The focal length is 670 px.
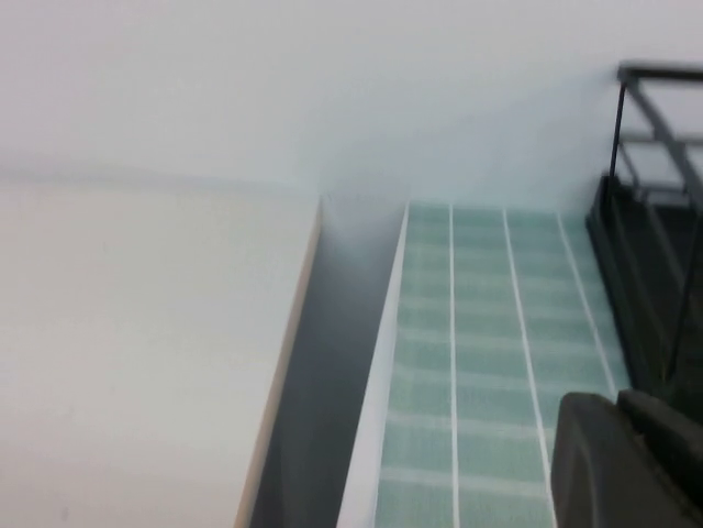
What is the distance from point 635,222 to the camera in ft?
1.64

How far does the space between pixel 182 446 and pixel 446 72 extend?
0.34 m

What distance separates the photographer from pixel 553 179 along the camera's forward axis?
21.57 inches

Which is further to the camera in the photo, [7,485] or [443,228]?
[443,228]

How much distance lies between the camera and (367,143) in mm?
552

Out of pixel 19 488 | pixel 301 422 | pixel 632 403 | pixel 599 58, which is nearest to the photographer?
pixel 632 403

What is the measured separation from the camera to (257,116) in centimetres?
55.2

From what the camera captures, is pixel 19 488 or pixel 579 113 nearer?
pixel 19 488

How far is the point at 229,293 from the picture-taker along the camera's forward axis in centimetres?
46.1

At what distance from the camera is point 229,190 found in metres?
0.59

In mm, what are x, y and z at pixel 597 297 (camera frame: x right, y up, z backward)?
(165, -19, -457)

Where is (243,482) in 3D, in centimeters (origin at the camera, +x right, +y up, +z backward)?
(-5.3, -10.2, -32.2)

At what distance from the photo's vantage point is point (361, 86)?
528 mm

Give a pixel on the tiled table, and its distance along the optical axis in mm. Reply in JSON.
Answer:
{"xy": [483, 331], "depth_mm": 422}

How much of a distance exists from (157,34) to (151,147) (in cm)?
9.7

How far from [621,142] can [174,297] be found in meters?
0.35

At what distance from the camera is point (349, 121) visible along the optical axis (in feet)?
1.78

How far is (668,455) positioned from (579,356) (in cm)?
32.6
